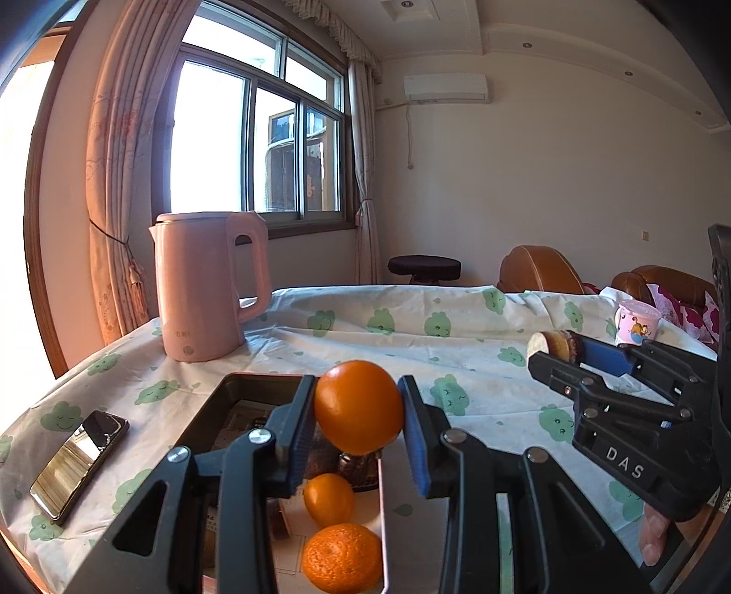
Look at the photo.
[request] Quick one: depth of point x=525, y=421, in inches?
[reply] Around 9.2 inches.
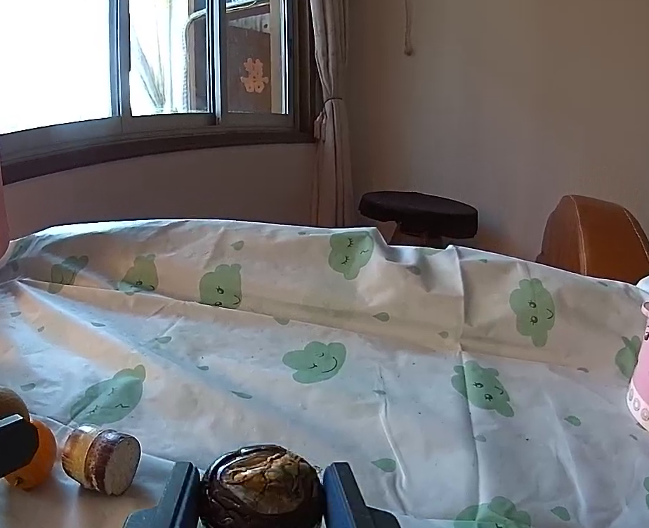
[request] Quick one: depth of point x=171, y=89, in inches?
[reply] Around 64.1 inches.
